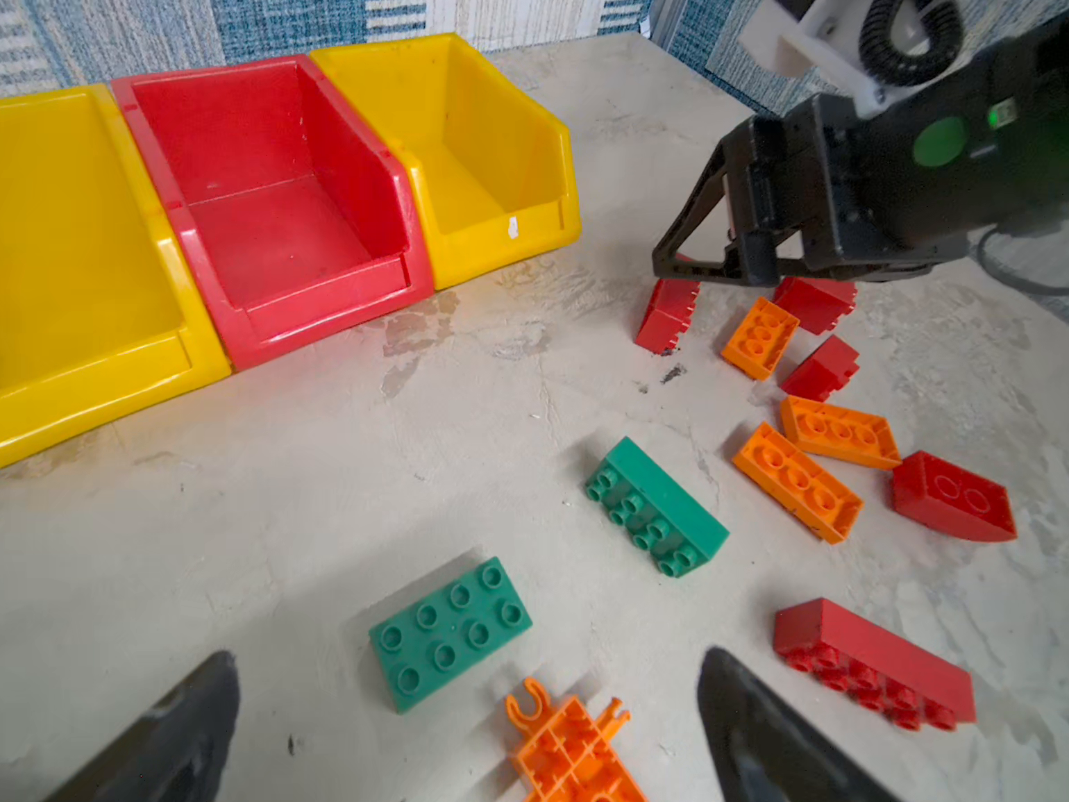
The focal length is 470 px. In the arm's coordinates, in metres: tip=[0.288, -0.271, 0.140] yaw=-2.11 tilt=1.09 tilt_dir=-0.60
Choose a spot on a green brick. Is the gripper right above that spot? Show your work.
Green brick: pixel (450, 634)
Spot straight below the gripper: (429, 718)
Offset right in the image ≈ 0.007 m
Offset up in the image ≈ 0.026 m
Image right, in the arm's axes = (cos(yaw), sin(yaw)) = (cos(-2.11), sin(-2.11)) = (-0.513, -0.858)
Image up, in the arm's axes = (-sin(yaw), cos(yaw)) = (0.858, -0.513)
Move = offset right · image right + offset up · image up = 0.007 · (-0.513, -0.858) + 0.026 · (0.858, -0.513) = (0.019, -0.019) m
New position = tip + move = (0.288, -0.271) + (0.019, -0.019) = (0.307, -0.290) m
Distance to move = √(0.019² + (-0.019)²) = 0.027 m
Lined up (within 0.02 m)? 0.027 ≥ 0.02, so no
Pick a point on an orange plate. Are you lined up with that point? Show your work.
Orange plate: pixel (584, 771)
Spot straight below the gripper: (429, 718)
Offset right in the image ≈ 0.058 m
Offset up in the image ≈ -0.018 m
Image right, in the arm's axes = (cos(yaw), sin(yaw)) = (cos(-2.11), sin(-2.11)) = (-0.513, -0.858)
Image up, in the arm's axes = (-sin(yaw), cos(yaw)) = (0.858, -0.513)
Move = offset right · image right + offset up · image up = 0.058 · (-0.513, -0.858) + (-0.018) · (0.858, -0.513) = (-0.045, -0.041) m
New position = tip + move = (0.288, -0.271) + (-0.045, -0.041) = (0.243, -0.312) m
Distance to move = √((-0.045)² + (-0.041)²) = 0.061 m
Lined up (within 0.02 m)? 0.061 ≥ 0.02, so no
